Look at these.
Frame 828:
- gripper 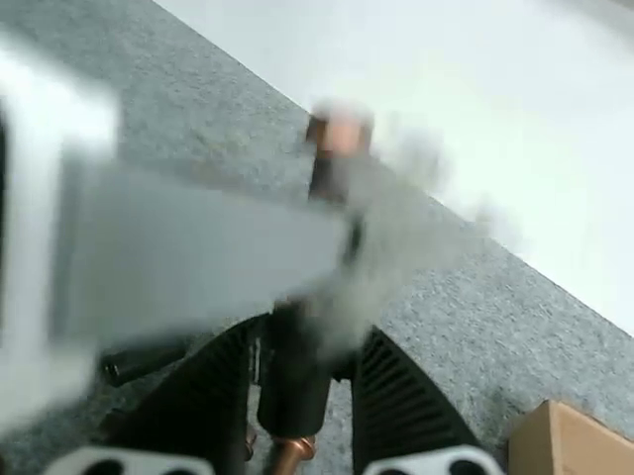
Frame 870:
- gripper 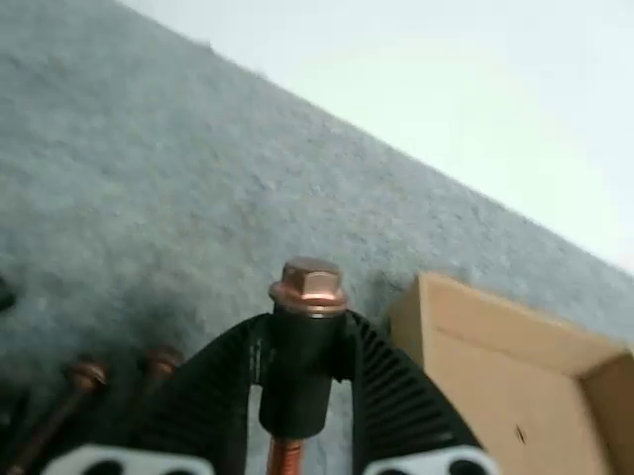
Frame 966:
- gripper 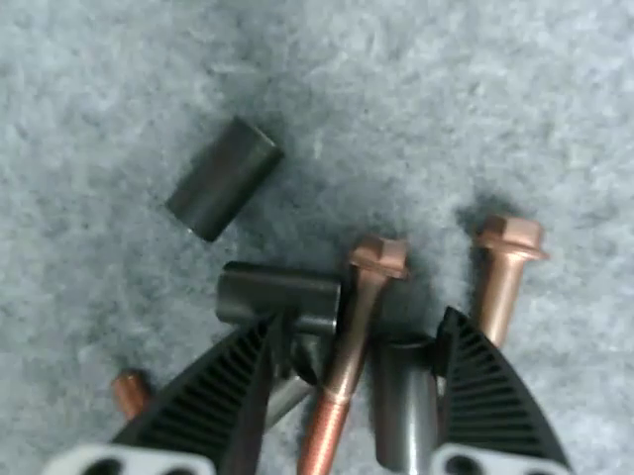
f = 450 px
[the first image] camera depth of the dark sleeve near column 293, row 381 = 0.117 m
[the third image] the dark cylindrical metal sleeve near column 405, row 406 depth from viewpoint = 0.113 m
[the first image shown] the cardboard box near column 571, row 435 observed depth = 0.244 m
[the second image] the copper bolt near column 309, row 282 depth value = 0.113 m
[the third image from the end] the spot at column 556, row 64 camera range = 0.367 m
